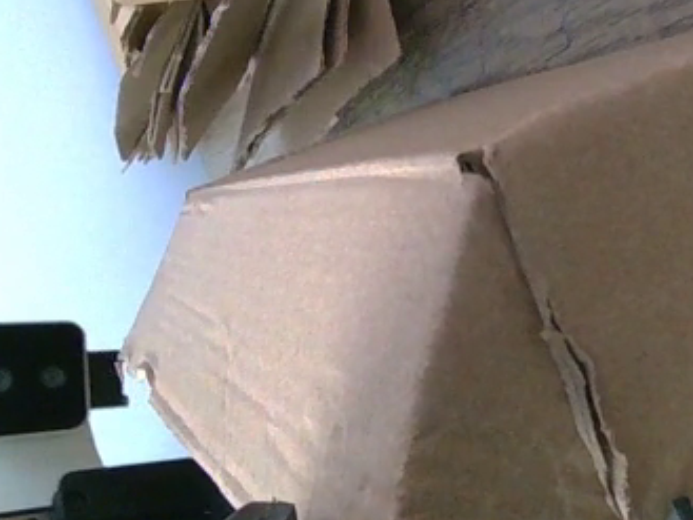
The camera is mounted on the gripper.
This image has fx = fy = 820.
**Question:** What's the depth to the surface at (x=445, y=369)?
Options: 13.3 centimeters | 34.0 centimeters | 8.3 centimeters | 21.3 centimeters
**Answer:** 8.3 centimeters

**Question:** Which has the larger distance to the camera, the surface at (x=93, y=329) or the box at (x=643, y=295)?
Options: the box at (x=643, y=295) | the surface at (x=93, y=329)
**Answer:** the surface at (x=93, y=329)

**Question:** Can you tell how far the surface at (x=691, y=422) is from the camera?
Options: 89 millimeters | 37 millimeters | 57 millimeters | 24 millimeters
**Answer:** 89 millimeters

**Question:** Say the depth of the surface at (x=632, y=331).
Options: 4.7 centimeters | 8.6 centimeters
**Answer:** 8.6 centimeters

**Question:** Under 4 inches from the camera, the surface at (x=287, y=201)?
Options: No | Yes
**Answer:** No

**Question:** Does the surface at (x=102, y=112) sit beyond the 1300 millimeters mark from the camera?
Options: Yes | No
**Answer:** No

